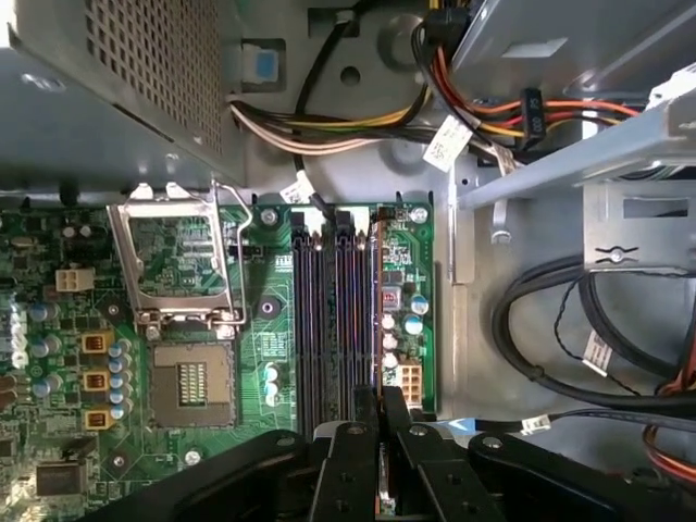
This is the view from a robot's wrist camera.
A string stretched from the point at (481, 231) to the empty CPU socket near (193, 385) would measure 6.5 inches.
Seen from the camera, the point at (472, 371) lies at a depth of 8.9 inches.
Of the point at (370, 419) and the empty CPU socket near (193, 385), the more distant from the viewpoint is the empty CPU socket near (193, 385).
